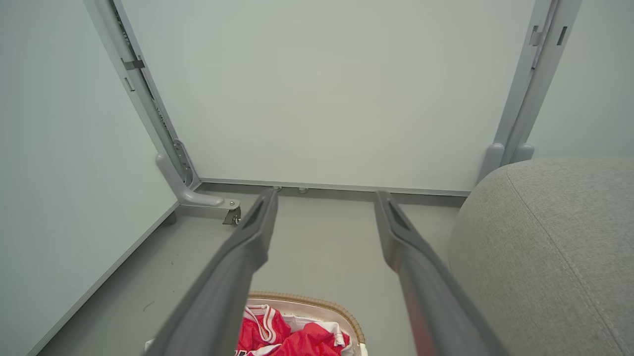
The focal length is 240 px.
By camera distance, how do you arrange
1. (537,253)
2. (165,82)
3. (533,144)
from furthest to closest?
(165,82)
(533,144)
(537,253)

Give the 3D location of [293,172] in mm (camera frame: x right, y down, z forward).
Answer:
(-71, -16, 758)

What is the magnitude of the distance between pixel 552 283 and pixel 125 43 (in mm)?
909

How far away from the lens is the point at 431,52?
0.502m

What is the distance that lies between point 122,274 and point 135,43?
24.13 inches

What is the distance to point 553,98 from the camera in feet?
1.629

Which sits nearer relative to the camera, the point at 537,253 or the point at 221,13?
the point at 537,253

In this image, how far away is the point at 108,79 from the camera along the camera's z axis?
0.532 m

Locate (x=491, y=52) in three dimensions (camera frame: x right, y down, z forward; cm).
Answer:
(35.4, -25.4, 47.9)

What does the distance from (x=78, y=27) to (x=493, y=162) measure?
3.175ft

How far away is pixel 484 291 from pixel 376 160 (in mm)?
420

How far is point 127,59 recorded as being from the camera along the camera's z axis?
591mm

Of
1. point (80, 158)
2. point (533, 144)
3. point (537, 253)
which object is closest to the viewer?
point (537, 253)

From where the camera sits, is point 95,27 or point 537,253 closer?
point 537,253

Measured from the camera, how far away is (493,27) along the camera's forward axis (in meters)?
0.455

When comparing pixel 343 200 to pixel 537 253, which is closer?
pixel 537 253

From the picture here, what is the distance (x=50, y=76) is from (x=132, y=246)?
413 mm

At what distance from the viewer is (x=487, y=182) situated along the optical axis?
0.377 meters

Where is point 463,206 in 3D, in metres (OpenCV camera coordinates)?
(0.261, 0.052, 0.429)

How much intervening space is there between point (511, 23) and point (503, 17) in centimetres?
2.1

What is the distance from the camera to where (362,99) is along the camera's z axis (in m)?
0.587

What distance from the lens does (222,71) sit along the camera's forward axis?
2.016ft

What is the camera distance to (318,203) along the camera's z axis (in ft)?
2.623
